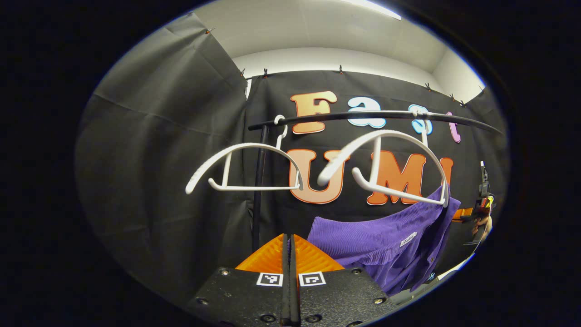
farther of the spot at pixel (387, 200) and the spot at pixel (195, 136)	spot at pixel (387, 200)
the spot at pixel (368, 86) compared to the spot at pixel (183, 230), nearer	spot at pixel (183, 230)
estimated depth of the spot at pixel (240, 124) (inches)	33
